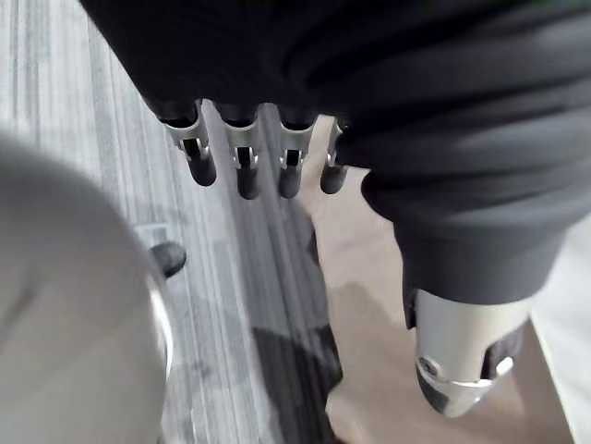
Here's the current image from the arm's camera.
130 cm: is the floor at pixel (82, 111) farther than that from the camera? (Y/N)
N
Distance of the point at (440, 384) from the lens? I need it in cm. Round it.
roughly 8 cm
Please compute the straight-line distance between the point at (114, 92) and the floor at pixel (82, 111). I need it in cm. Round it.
roughly 8 cm
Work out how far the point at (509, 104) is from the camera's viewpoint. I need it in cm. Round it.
roughly 4 cm
